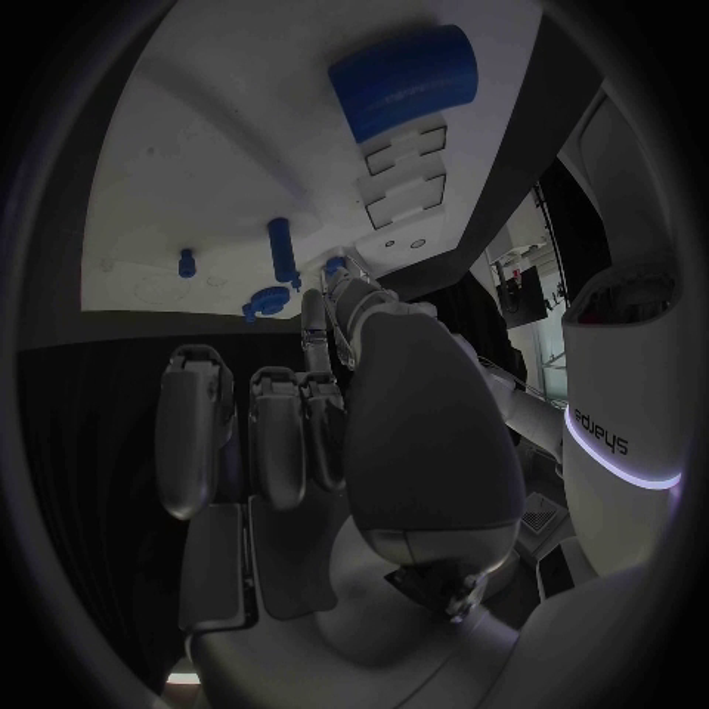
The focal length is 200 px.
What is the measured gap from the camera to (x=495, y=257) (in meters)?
1.201

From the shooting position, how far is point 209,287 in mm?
187

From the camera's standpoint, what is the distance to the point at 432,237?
0.242m

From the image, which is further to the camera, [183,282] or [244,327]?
[244,327]

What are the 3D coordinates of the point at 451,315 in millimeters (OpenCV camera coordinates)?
(653, -195, 1162)

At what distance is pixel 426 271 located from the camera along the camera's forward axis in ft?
1.378

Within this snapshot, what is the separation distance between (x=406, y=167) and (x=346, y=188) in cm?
4.9

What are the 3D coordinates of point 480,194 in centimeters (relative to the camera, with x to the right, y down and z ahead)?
(15.2, -14.7, 17.1)

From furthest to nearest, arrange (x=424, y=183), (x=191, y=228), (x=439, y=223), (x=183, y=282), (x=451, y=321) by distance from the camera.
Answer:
1. (x=451, y=321)
2. (x=439, y=223)
3. (x=183, y=282)
4. (x=424, y=183)
5. (x=191, y=228)

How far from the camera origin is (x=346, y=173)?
121 mm

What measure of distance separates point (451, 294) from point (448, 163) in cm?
121.6

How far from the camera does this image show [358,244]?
226 millimetres

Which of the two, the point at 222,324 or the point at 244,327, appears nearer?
the point at 222,324

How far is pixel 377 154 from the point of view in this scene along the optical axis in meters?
0.099

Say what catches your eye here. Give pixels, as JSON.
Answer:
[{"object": "blue cylinder", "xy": [402, 80]}]

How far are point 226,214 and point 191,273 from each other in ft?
0.148

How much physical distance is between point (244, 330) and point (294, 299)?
17.5 cm

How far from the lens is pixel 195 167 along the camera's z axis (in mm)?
63
